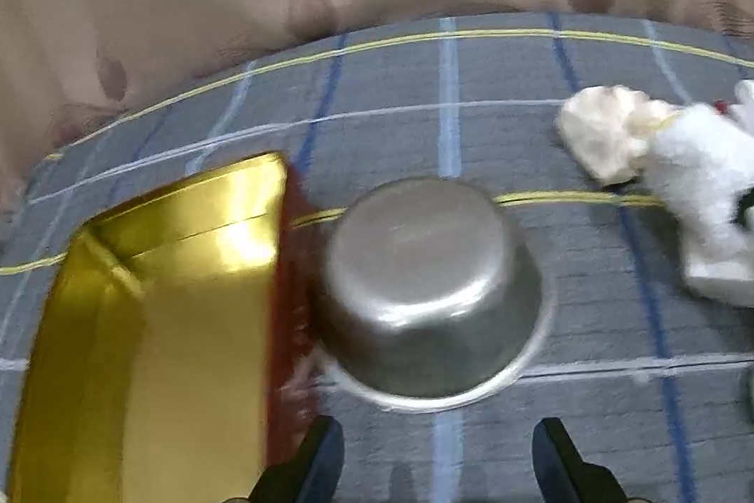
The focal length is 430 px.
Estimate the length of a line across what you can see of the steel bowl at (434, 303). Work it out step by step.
Real span ≈ 11.1 cm
Edges: (401, 179), (458, 405)
Span in pixels = sqrt((458 - 401)^2 + (405 - 179)^2) = 233 px
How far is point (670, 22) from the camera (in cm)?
34.6
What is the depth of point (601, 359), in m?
0.19
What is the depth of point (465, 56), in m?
0.34
